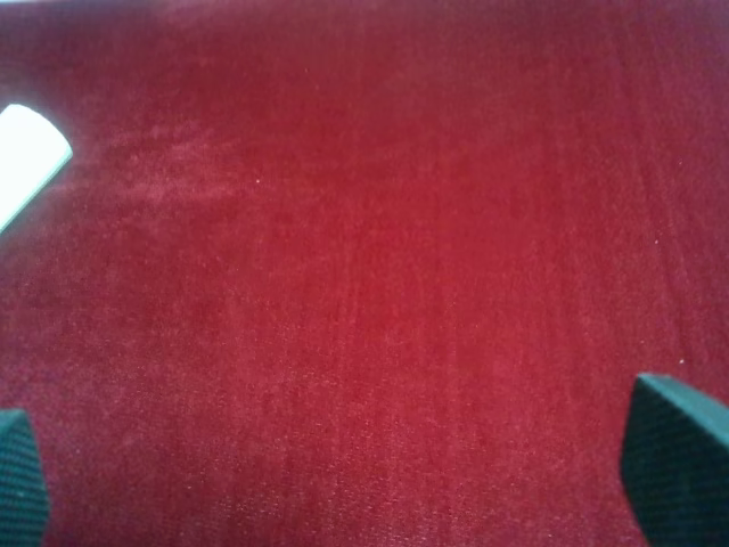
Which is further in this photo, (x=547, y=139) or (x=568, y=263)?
(x=547, y=139)

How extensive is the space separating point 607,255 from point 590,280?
0.022 m

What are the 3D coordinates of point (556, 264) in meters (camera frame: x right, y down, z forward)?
(0.113, -0.014, 0.429)

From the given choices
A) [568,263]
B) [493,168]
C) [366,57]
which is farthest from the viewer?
[366,57]

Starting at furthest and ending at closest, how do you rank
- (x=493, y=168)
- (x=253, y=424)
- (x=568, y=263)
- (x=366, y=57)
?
(x=366, y=57) > (x=493, y=168) > (x=568, y=263) > (x=253, y=424)

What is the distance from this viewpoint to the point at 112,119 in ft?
1.695

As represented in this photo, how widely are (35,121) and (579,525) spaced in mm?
413

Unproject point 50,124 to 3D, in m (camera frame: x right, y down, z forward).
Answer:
(-0.214, -0.109, 0.472)

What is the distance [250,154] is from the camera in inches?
19.39

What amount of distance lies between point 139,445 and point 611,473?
0.813 ft

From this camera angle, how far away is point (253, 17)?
0.575 meters

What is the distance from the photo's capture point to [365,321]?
1.359ft

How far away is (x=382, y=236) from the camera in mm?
448

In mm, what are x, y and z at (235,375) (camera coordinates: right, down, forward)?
(-78, 50, 399)

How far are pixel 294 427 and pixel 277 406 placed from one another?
16mm

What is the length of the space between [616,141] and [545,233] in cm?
9.6

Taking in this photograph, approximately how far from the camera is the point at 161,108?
0.521 m

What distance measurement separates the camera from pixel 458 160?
1.575ft

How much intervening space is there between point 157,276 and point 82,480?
129 millimetres

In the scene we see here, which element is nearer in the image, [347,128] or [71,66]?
[347,128]

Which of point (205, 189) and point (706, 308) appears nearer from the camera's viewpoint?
point (706, 308)

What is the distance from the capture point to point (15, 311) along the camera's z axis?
43.0 cm

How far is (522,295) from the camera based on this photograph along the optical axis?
0.419m
